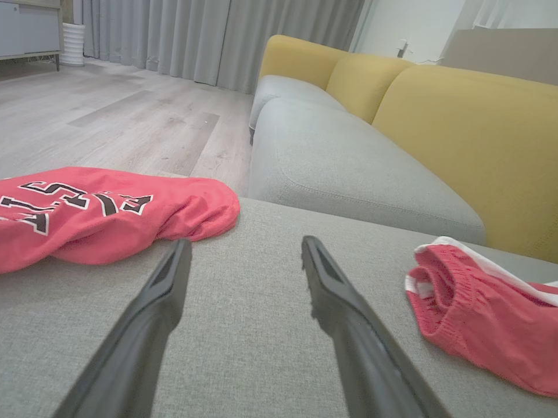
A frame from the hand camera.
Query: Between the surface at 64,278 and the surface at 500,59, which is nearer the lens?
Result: Between the surface at 500,59 and the surface at 64,278, the one more in the foreground is the surface at 64,278.
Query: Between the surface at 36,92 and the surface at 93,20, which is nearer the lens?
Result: Between the surface at 93,20 and the surface at 36,92, the one more in the foreground is the surface at 36,92.
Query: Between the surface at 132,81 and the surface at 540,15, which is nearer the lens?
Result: Between the surface at 540,15 and the surface at 132,81, the one more in the foreground is the surface at 540,15.
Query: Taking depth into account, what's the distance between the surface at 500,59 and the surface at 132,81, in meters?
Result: The straight-line distance between the surface at 500,59 and the surface at 132,81 is 2.76 m.
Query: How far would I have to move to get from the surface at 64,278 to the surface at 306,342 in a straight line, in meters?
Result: The surface at 64,278 and the surface at 306,342 are 0.21 m apart.
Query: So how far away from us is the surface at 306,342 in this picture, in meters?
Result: The z-distance from the camera to the surface at 306,342 is 0.23 m.
